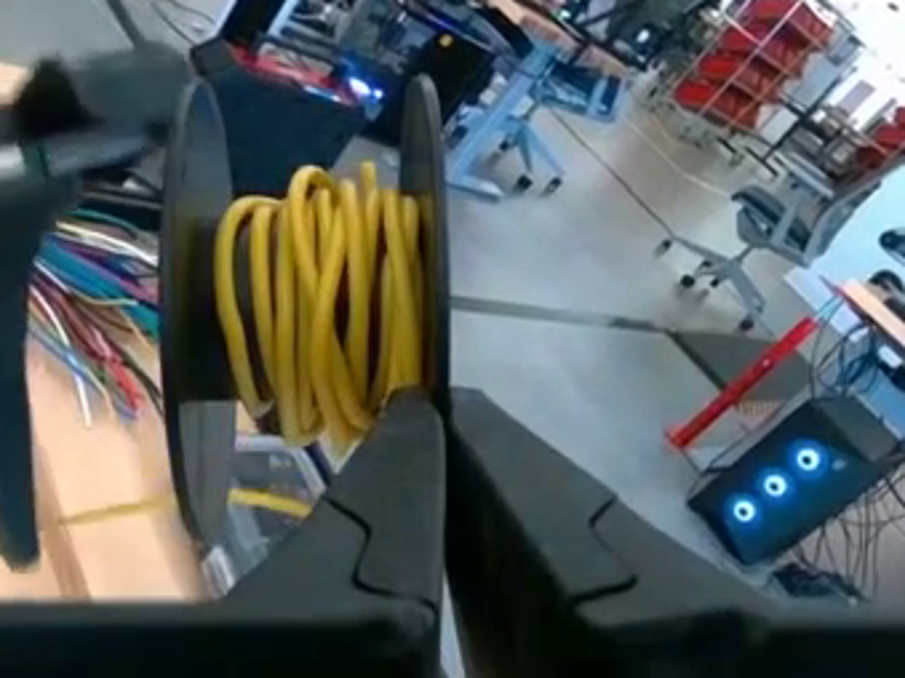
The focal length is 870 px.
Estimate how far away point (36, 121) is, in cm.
18.4
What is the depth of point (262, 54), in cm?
231.3
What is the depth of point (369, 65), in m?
3.28
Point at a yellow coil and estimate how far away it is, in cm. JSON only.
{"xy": [335, 236], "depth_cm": 12.1}
